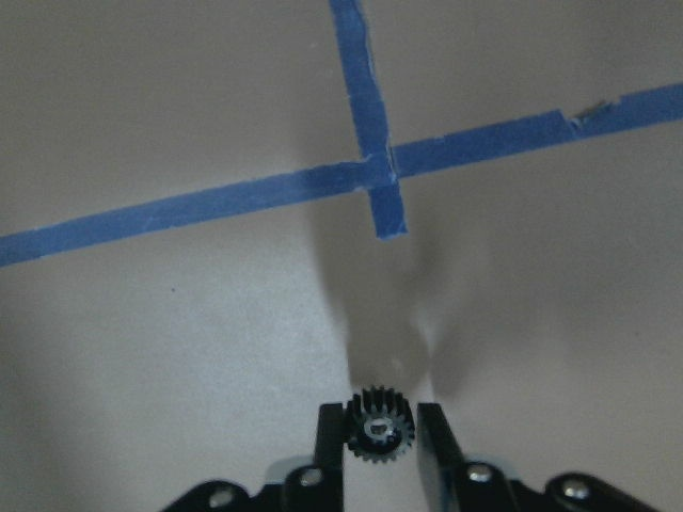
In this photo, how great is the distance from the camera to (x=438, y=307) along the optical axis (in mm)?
163

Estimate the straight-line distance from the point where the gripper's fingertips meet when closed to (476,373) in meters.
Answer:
0.039

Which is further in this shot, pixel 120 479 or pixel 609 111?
pixel 120 479

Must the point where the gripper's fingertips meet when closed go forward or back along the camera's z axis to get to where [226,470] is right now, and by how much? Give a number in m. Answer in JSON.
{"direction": "forward", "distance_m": 0.027}

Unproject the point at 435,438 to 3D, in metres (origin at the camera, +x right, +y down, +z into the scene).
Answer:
(0.025, 0.049, 0.133)

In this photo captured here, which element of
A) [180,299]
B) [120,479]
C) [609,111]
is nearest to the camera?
[609,111]

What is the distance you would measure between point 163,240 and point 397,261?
7.8 centimetres

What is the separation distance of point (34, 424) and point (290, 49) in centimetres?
16.8

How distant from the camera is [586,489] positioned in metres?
0.103

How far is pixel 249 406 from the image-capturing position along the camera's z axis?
179 millimetres

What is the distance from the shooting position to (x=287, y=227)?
0.161 meters

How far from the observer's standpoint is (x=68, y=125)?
0.159 meters

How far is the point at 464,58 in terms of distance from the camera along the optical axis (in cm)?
14.3

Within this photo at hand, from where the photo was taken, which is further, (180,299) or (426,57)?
(180,299)

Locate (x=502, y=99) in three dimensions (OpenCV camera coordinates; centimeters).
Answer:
(4.7, -4.6, 14.5)

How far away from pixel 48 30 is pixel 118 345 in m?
0.105

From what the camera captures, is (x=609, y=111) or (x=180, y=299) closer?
(x=609, y=111)

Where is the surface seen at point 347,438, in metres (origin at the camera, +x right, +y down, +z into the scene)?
(0.001, 0.056, 0.154)

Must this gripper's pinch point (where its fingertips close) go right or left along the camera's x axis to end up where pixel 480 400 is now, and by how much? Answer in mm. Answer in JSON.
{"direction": "right", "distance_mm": 35}

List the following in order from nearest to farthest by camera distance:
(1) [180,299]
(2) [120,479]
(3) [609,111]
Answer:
(3) [609,111], (1) [180,299], (2) [120,479]

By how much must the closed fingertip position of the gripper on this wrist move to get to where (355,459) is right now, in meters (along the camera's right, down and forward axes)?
(-0.007, 0.016, 0.020)

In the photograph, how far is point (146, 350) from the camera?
177 millimetres

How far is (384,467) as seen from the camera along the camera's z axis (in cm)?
18.1

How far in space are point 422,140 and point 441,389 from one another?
0.084 m

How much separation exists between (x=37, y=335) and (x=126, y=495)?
0.071m

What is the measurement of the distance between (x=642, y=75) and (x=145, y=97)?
0.147 meters

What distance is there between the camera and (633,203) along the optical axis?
0.489 feet
